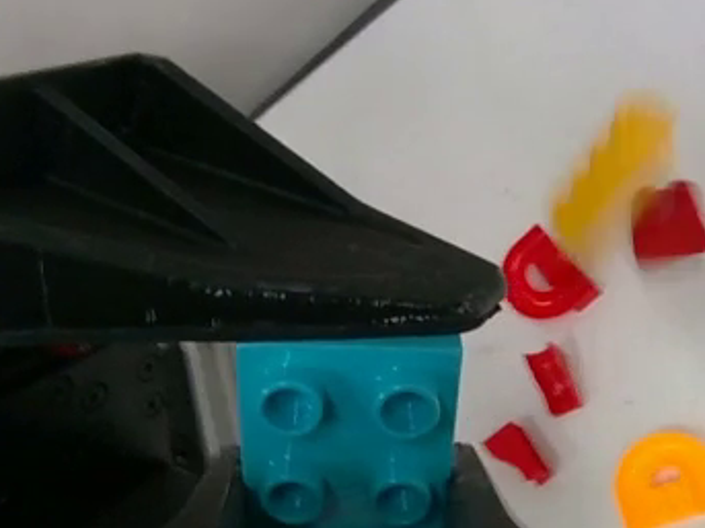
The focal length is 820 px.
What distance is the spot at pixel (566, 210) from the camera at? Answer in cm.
Its depth is about 44.3 cm.
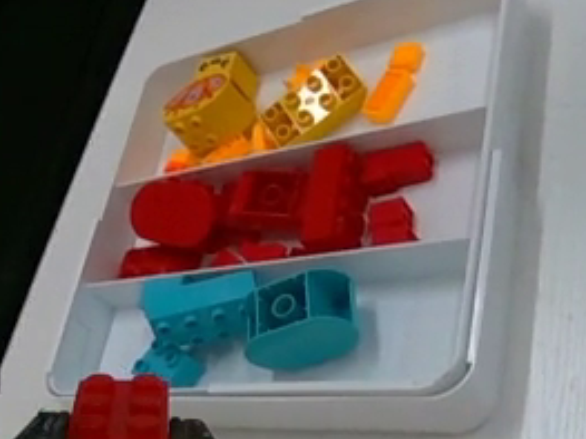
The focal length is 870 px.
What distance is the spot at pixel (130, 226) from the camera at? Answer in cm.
Its depth is about 60.3 cm.
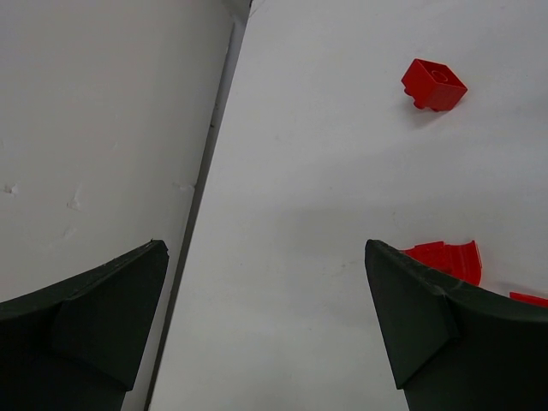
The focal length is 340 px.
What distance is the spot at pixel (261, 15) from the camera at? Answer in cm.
Its depth is about 46.3 cm.
